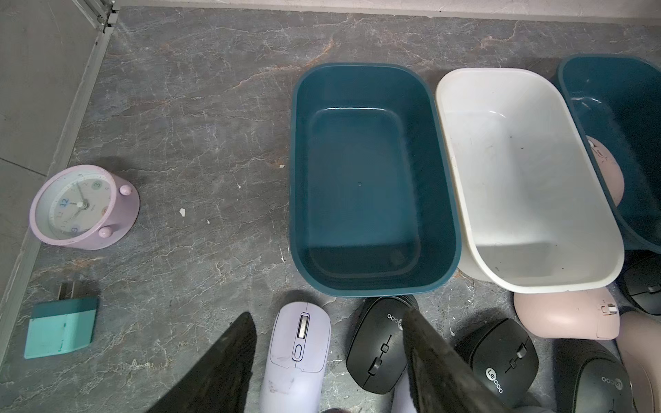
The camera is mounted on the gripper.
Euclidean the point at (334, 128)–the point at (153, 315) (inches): 11.6
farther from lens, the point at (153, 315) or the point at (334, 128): point at (334, 128)
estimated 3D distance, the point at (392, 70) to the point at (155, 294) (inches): 14.4
